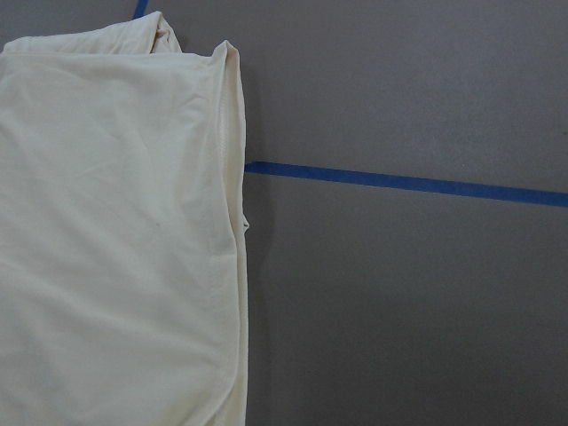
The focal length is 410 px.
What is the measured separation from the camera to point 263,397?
10.24 inches

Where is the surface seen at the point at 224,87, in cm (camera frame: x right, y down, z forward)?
(-4.8, -10.0, 32.9)

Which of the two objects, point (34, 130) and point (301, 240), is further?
point (34, 130)

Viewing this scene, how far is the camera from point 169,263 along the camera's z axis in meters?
0.293

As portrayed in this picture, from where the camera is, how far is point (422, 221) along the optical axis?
285 mm

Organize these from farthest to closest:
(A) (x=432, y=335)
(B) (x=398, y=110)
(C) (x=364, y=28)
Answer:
(C) (x=364, y=28) > (B) (x=398, y=110) > (A) (x=432, y=335)

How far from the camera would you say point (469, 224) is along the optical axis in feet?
0.917

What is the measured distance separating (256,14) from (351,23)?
0.085m

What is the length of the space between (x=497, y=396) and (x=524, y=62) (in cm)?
24.3

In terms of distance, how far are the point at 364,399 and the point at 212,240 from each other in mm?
145

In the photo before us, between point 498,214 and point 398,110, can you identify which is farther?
point 398,110

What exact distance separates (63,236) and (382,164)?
0.800 feet

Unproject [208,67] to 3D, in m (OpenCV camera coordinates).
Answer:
(-0.066, -0.124, 0.351)

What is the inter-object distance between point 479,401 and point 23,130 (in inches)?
15.69

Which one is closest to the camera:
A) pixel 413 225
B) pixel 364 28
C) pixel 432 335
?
pixel 432 335

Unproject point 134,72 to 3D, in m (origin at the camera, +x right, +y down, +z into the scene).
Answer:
(-0.132, -0.123, 0.361)

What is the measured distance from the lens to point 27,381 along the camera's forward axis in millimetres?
277

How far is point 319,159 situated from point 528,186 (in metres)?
0.146

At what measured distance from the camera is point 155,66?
360 millimetres

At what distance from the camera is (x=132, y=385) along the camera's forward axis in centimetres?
27.0

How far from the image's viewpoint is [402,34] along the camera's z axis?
33.8 cm

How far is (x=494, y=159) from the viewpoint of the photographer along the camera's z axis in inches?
11.52

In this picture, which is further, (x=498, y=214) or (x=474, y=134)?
(x=474, y=134)
